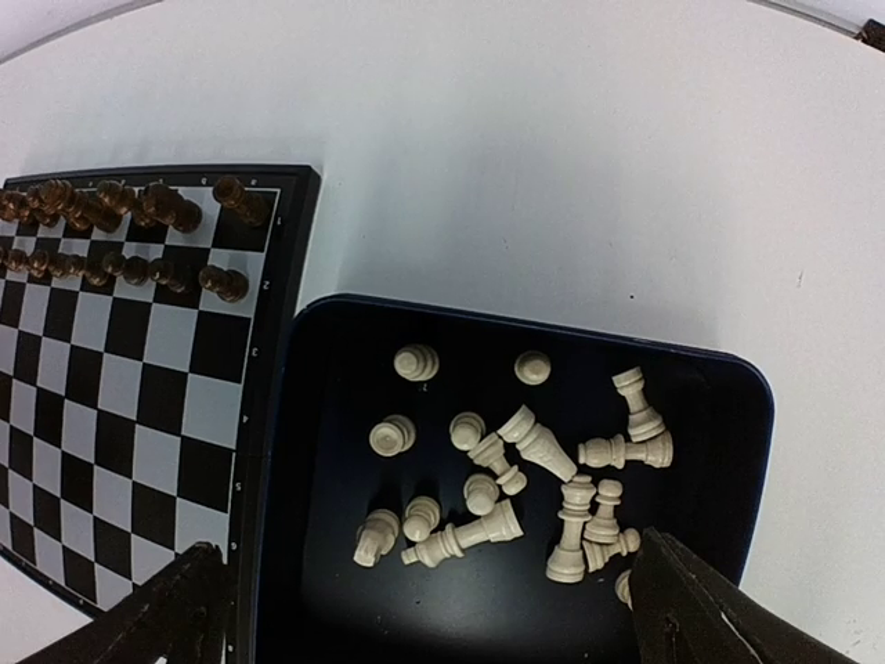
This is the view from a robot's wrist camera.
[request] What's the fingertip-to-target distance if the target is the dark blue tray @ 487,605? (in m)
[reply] I estimate 0.134 m.
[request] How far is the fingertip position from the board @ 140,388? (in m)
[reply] 0.197 m in a straight line.
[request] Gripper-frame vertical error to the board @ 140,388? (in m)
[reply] The TCP, moving up or down in the gripper's frame to center on the board @ 140,388, needs to go 0.034 m down.
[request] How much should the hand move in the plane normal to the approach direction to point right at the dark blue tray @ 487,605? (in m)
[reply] Move the gripper 0.027 m to the right and 0.117 m down.
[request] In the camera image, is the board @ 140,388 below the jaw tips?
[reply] No.
